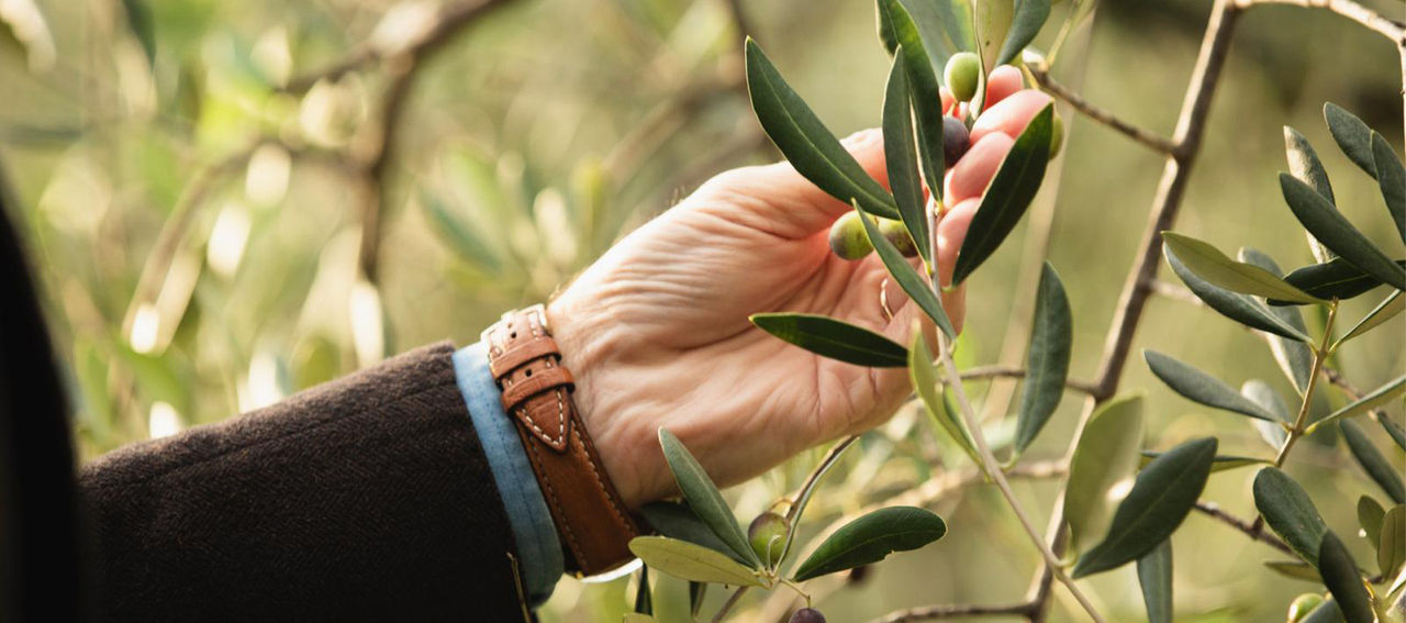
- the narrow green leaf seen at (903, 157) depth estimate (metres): 0.470
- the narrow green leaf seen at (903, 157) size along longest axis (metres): 0.062
